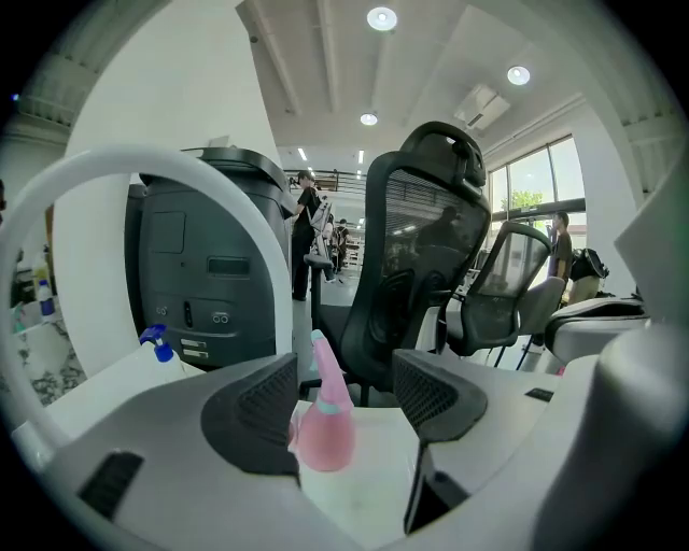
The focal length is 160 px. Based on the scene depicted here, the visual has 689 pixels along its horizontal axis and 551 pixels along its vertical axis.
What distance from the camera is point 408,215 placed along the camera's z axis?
14.54 inches

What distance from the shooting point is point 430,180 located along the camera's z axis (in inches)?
12.91

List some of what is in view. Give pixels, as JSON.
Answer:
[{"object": "pink spray bottle", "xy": [324, 434]}]

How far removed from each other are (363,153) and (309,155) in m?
1.850

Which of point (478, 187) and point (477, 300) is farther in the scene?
point (477, 300)

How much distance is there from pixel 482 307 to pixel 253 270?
0.904m

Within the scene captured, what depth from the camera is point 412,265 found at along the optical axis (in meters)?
0.462

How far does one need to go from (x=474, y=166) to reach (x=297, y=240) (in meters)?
1.914

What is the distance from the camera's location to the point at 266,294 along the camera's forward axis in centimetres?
46.1

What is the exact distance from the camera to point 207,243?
14.26 inches

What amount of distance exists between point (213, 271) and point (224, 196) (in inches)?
16.93

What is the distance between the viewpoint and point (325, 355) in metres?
0.161

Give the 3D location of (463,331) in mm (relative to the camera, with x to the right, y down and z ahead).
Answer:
(516, 252, 602)

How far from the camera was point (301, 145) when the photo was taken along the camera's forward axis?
4.546 metres

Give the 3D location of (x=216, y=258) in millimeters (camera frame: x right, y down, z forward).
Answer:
(-353, -44, 378)

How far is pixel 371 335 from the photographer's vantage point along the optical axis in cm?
48.4

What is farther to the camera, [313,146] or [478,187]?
[313,146]

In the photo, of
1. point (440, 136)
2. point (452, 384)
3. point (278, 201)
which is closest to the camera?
point (452, 384)
